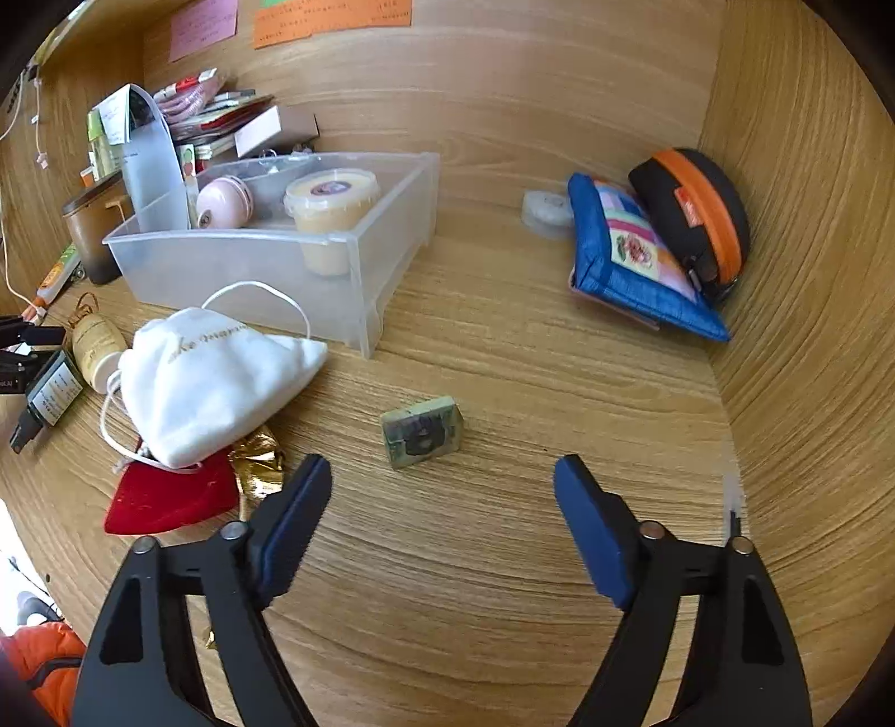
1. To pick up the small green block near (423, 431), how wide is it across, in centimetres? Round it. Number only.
4
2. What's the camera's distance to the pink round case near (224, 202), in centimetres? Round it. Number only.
25
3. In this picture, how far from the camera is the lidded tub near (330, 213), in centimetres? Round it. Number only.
19
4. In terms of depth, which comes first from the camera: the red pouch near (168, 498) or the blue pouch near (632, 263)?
red pouch
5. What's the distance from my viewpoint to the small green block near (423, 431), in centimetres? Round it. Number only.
15
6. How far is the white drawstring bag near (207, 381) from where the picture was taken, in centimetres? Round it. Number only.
12
